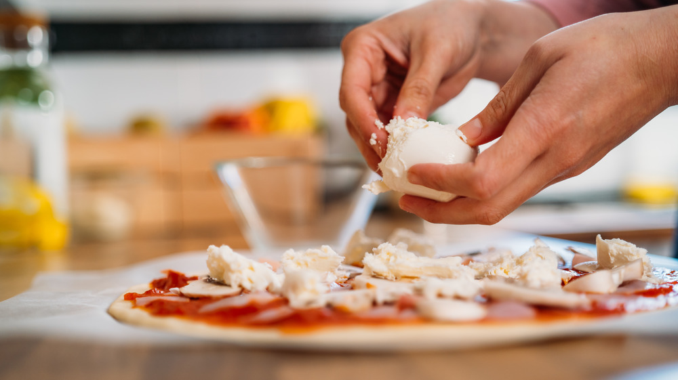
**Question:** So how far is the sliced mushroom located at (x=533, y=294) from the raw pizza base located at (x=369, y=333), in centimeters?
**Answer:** 9.4

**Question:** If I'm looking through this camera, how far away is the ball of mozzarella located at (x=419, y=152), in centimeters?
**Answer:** 46.5

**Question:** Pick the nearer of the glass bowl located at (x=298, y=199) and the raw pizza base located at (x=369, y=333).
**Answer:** raw pizza base

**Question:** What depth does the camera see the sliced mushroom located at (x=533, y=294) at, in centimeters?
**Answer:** 40.0

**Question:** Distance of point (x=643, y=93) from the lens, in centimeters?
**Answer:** 44.0

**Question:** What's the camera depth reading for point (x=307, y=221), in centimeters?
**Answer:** 74.2

